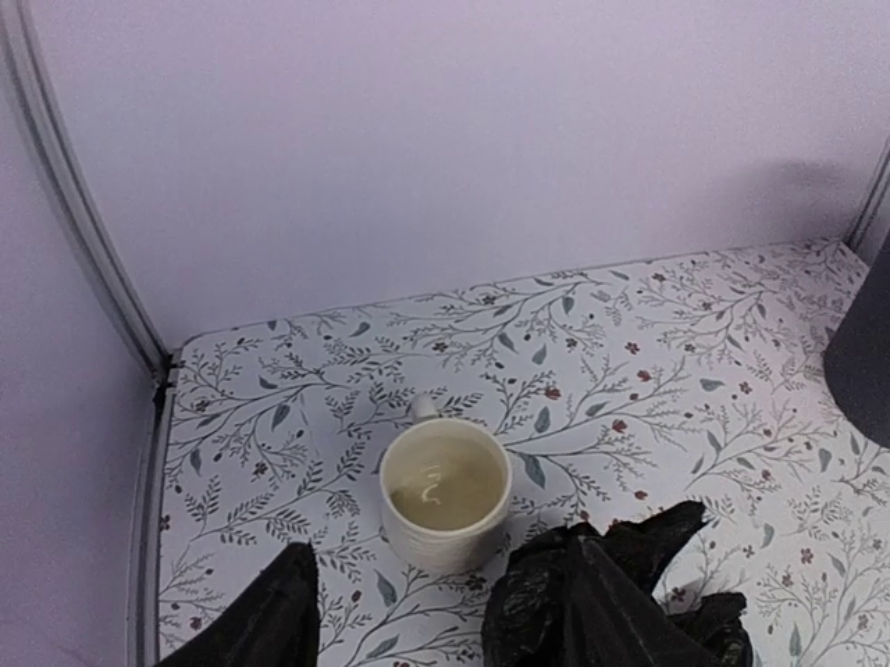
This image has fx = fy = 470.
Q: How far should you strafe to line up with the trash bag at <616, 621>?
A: 2.9cm to the right.
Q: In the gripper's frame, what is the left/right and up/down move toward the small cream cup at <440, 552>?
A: 0.1cm to the left; 17.9cm down.
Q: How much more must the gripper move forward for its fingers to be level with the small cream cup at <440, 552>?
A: 14.1cm.
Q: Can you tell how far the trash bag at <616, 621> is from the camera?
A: 6.5cm.
